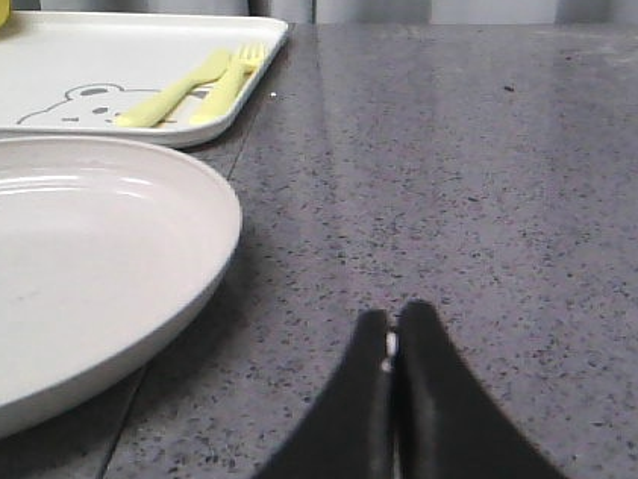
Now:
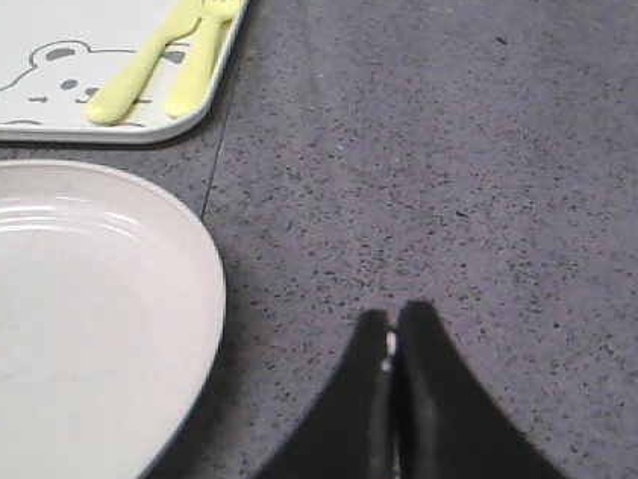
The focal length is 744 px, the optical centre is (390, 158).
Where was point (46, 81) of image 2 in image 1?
[79, 108]
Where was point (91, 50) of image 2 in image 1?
[123, 90]
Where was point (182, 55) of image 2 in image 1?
[207, 93]
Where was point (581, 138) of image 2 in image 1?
[588, 151]
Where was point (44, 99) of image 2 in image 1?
[76, 119]
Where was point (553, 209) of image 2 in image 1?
[564, 197]
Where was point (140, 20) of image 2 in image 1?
[170, 72]
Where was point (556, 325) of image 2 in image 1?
[570, 275]
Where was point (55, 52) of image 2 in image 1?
[89, 90]
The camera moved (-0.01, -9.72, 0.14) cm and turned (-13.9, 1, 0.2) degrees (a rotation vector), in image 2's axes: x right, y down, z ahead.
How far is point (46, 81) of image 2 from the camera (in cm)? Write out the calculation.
In image 1: (79, 108)
Lens distortion: small
Corrected for the turn = (79, 108) rotated by (13.9, -1, -0.2) degrees = (48, -80)
Disparity in y = -80 - 81 = -161 px
Pixels from centre = -80 - 158 = -238 px
Depth = (focal length · move down - pixels from centre · move ahead) / disparity = (744 · (-9.72) - (-238) · 0.14) / (-161) = (-7231.68 - (-33.32)) / (-161) = -7198.36 / (-161) = 44.7 cm
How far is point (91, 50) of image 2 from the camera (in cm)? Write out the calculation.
In image 1: (123, 90)
Lens distortion: small
Corrected for the turn = (123, 90) rotated by (13.9, -1, -0.2) degrees = (93, -100)
Disparity in y = -100 - 50 = -150 px
Pixels from centre = -100 - 158 = -258 px
Depth = (focal length · move down - pixels from centre · move ahead) / disparity = (744 · (-9.72) - (-258) · 0.14) / (-150) = (-7231.68 - (-36.12)) / (-150) = -7195.56 / (-150) = 48.0 cm
